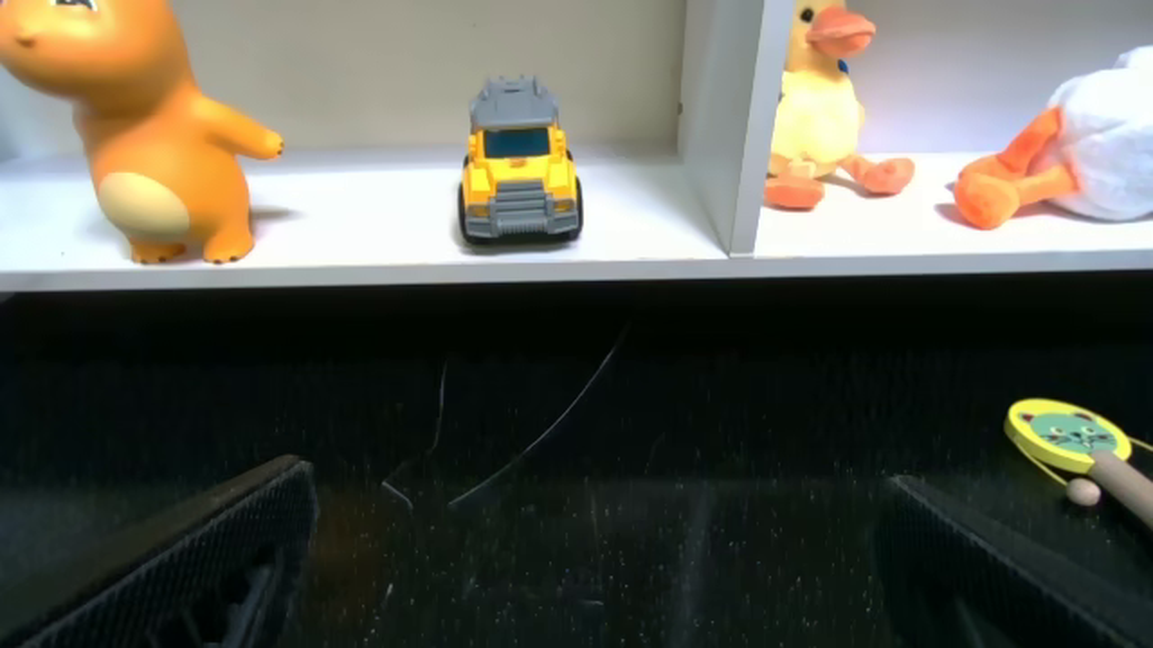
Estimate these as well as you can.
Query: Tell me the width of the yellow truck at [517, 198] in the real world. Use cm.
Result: 5.3 centimetres
